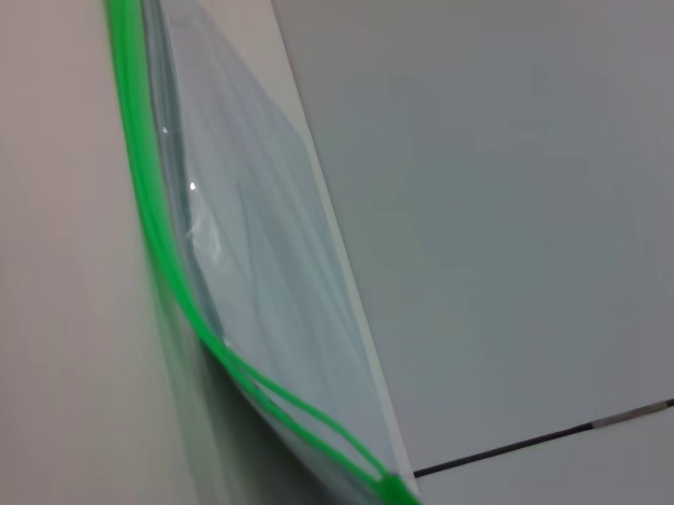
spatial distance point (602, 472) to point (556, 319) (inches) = 3.9
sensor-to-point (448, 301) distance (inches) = 17.7
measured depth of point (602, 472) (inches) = 16.4
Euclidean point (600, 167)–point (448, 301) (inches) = 5.2
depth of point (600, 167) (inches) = 16.7
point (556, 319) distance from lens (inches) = 16.9
